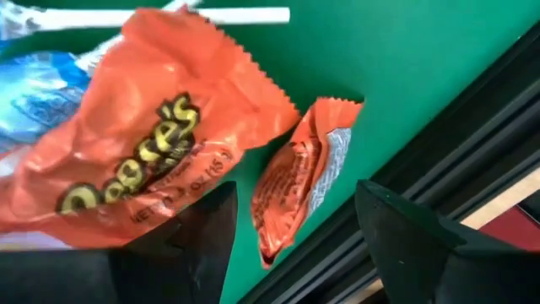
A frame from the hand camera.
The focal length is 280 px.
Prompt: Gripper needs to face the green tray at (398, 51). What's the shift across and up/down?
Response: Right 0.033 meters and up 0.055 meters.

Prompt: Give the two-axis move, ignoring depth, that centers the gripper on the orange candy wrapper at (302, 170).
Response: Right 0.001 meters and up 0.019 meters.

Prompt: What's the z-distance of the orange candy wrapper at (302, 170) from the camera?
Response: 0.089 meters.

